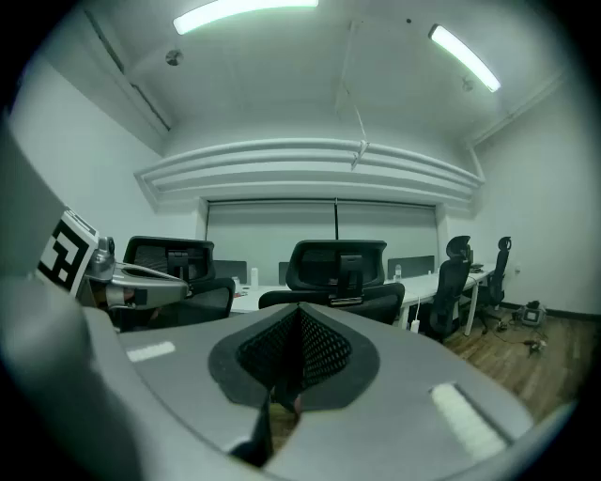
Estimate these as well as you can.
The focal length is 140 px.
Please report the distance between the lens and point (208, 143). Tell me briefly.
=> Maybe 151 centimetres.
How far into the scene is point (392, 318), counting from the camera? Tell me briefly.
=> Looks like 44 centimetres.
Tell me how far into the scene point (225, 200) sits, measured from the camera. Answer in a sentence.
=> The depth is 170 centimetres.
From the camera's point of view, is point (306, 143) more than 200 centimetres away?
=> No
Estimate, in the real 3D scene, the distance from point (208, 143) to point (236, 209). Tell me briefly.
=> Roughly 103 centimetres in a straight line.
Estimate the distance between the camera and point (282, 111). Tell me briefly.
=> 152 centimetres, roughly.
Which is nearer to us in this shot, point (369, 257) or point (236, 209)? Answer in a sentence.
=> Point (369, 257) is closer to the camera.
